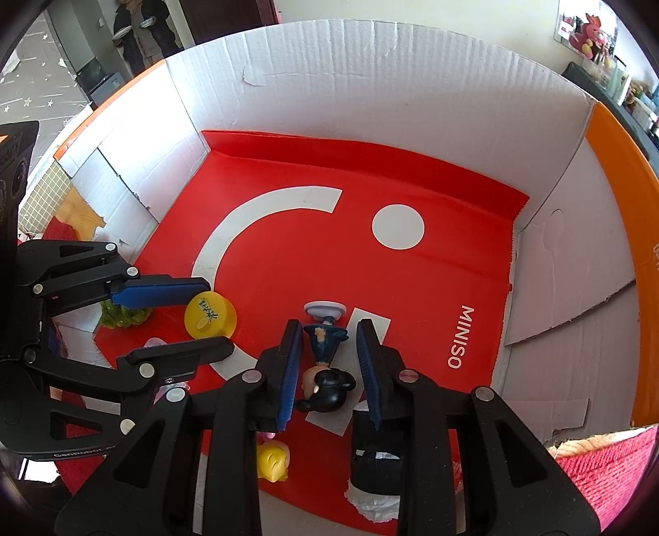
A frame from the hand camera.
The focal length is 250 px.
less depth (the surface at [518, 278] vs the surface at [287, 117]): the surface at [518, 278]
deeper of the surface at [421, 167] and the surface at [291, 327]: the surface at [421, 167]
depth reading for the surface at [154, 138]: 0.147 meters
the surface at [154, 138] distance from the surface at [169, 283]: 0.121 meters
